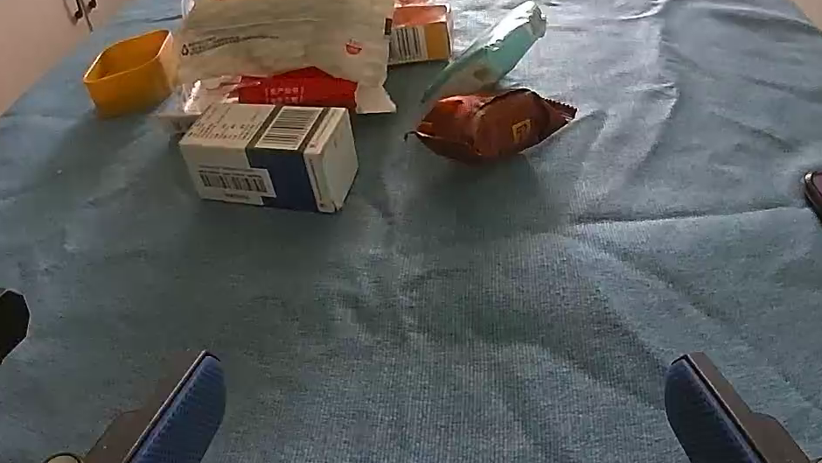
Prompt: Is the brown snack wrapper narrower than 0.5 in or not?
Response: no

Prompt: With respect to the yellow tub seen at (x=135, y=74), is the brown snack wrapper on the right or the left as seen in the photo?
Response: right

